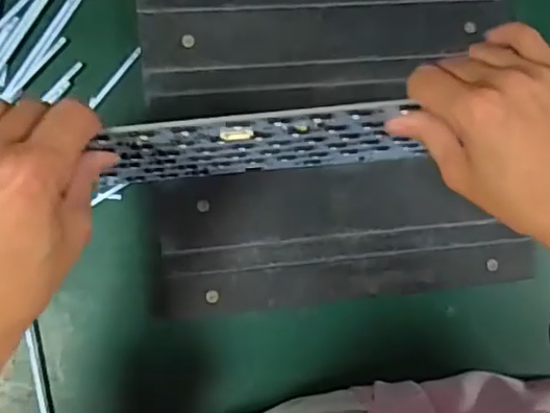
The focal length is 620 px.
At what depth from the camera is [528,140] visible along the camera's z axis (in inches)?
10.03

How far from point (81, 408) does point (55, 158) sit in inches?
8.62

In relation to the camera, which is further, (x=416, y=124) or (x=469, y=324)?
(x=469, y=324)

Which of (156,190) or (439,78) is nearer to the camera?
(439,78)

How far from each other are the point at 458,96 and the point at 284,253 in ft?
0.585

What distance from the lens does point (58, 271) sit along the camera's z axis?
27.0cm

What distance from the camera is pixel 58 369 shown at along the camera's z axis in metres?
0.411

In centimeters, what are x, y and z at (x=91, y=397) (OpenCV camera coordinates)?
(-11.6, 12.3, 41.3)

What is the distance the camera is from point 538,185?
0.258 meters

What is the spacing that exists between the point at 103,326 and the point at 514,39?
30.2 centimetres

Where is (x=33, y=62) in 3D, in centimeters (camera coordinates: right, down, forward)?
(-15.2, -9.2, 41.7)

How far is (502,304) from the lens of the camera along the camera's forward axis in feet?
1.336

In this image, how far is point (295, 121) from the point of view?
297 millimetres

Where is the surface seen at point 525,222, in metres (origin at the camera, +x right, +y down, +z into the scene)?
(0.112, 0.007, 0.264)

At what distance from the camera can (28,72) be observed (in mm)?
415

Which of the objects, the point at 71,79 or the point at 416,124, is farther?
the point at 71,79

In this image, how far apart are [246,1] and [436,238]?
19.8cm

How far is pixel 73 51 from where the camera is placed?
41.7 centimetres

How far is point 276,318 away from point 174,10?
209 millimetres

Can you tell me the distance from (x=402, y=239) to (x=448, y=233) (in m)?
0.031

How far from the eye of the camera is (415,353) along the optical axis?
42.4cm
